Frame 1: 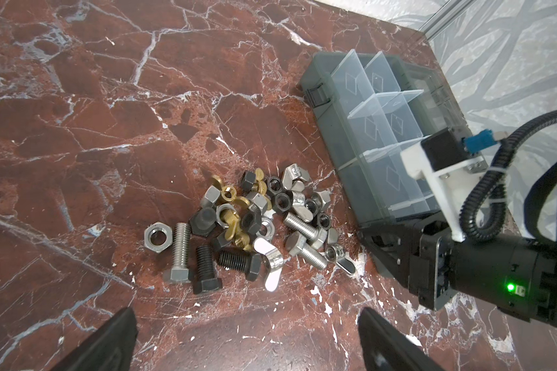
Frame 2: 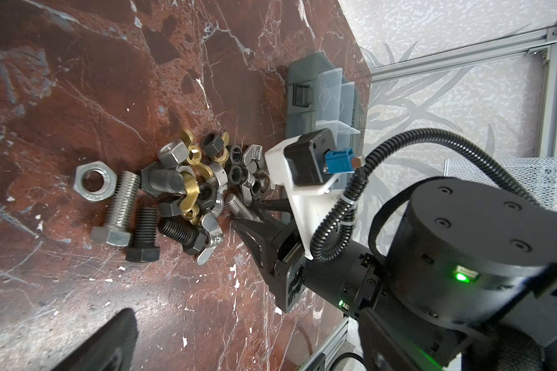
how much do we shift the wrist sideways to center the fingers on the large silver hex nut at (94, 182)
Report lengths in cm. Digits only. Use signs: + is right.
-11
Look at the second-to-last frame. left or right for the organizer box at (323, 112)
right
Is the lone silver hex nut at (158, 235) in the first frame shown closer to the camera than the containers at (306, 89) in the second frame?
yes
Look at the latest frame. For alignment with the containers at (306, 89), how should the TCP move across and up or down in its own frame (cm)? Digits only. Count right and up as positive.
8, 7
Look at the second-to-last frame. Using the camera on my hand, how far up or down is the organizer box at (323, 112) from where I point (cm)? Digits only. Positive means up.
5
